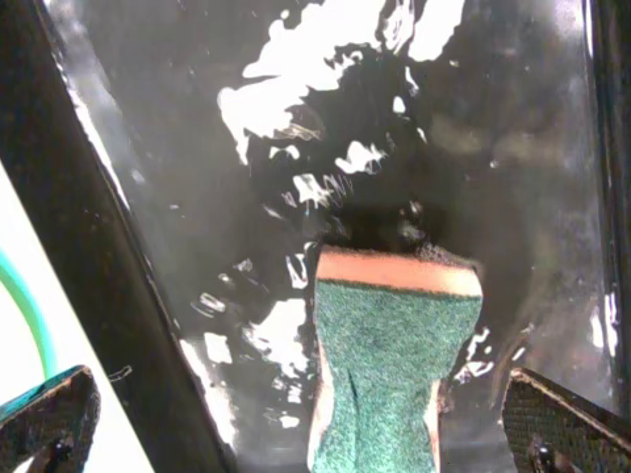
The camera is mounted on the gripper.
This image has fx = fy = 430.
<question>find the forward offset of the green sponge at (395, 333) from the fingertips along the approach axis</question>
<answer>The green sponge at (395, 333): 1.6 in.</answer>
